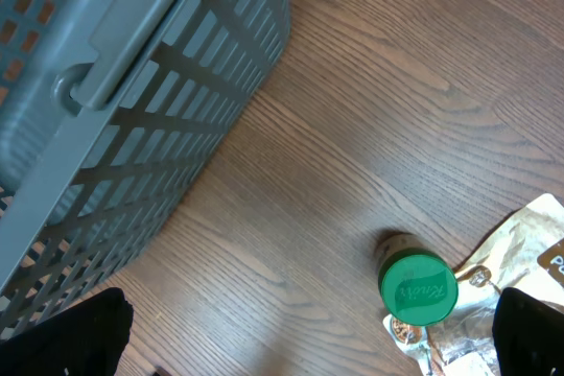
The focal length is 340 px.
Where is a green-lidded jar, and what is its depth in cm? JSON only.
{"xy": [416, 276], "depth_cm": 30.0}
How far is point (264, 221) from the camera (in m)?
0.402
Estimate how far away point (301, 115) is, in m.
0.385
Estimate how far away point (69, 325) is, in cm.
7.3
